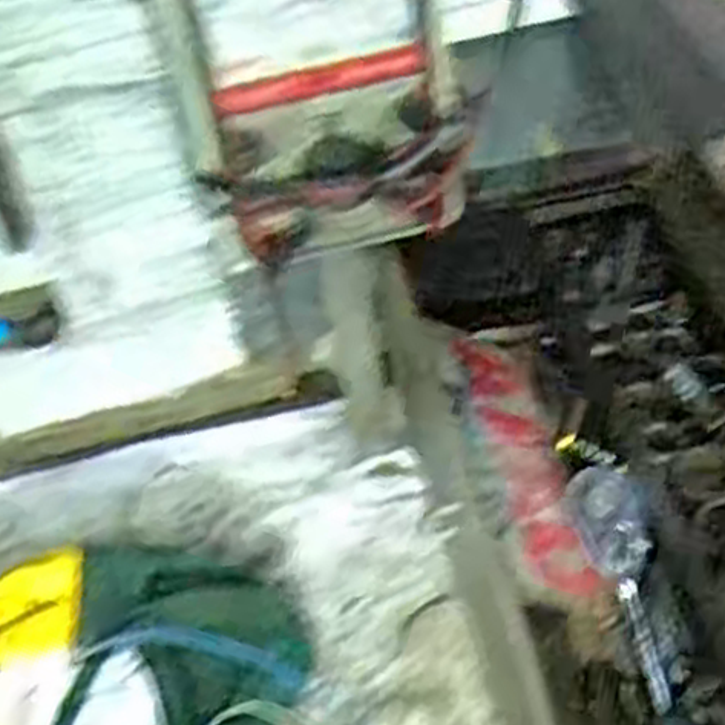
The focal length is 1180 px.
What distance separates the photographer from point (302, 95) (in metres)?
0.536

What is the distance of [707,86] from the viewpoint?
747 mm

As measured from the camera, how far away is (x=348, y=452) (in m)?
0.811

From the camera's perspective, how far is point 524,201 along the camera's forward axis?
77.2cm

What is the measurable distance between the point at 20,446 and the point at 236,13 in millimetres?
421

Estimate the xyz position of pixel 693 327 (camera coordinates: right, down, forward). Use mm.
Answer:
(197, -21, 688)

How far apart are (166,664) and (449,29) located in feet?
1.366

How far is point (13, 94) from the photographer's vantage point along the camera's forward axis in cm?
65.6

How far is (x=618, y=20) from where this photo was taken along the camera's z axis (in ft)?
2.321

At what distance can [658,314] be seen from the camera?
2.284ft

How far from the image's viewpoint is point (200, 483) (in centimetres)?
81.8

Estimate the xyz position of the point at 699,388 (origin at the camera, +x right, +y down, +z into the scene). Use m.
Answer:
(0.187, 0.015, 0.642)

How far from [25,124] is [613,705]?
0.450m

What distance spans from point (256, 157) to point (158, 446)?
1.107 feet

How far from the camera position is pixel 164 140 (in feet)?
2.297

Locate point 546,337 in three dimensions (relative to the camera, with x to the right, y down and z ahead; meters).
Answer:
(0.121, -0.016, 0.766)
